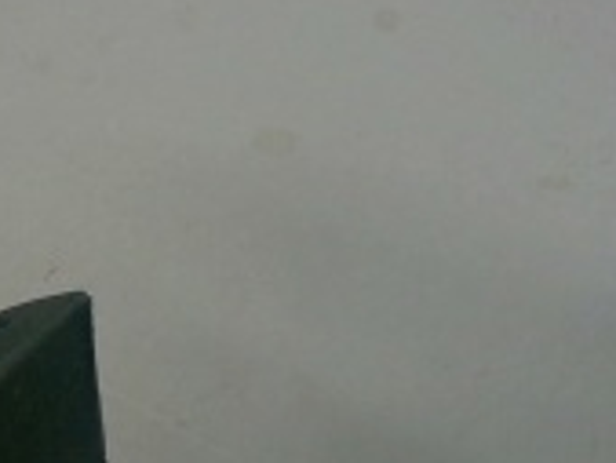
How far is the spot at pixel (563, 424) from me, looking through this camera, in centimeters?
12.6 cm
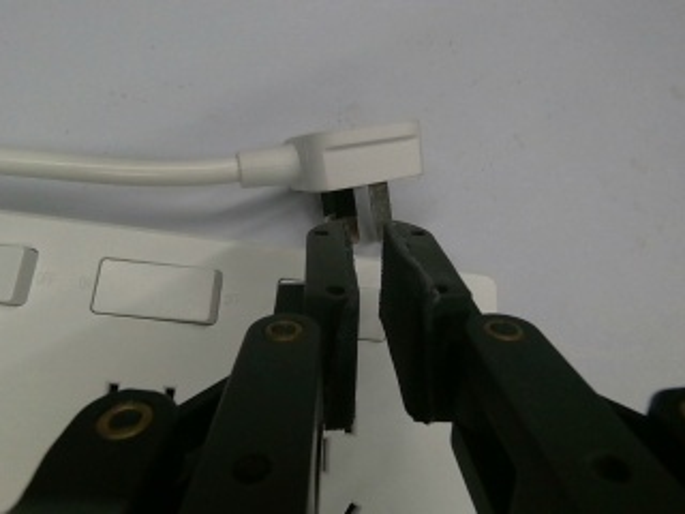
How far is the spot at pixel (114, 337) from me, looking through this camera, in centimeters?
10.9 cm
